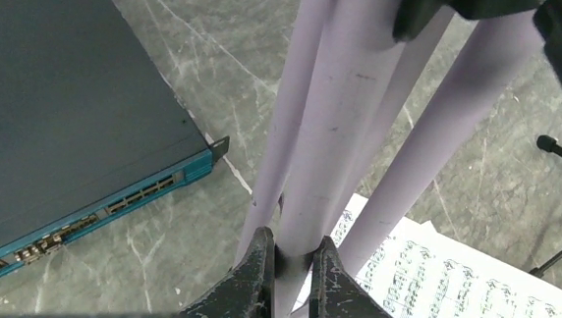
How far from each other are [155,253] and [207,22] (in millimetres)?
254

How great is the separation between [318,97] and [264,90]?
0.361 m

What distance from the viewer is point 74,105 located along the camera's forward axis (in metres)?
0.357

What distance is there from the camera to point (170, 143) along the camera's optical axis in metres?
0.354

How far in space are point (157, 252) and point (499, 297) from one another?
315mm

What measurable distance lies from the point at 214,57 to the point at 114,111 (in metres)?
0.132

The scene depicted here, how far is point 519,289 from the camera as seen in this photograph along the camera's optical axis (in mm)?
385

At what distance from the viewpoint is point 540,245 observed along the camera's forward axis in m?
0.415

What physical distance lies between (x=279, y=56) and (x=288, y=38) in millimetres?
27

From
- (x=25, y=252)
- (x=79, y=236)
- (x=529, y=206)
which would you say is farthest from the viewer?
(x=529, y=206)

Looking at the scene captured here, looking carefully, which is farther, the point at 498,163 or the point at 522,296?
the point at 498,163

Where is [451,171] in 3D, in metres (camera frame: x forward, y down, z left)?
(0.438, 0.013, -0.182)

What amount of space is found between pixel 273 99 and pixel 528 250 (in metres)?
0.305

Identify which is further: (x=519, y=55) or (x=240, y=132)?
(x=240, y=132)

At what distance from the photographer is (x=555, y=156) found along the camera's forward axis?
0.471 m

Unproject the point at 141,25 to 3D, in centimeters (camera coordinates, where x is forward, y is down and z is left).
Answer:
(45.7, -13.6, 14.0)

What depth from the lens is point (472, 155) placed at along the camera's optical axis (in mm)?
451

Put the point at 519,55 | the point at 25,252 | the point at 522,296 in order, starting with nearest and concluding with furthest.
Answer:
the point at 519,55, the point at 25,252, the point at 522,296

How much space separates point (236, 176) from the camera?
39.8cm

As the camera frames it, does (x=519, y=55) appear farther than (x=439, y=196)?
No

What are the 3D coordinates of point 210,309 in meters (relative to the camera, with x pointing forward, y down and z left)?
(0.081, 0.029, 0.013)

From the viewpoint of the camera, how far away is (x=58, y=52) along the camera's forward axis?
14.79 inches

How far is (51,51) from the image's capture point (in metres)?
0.375
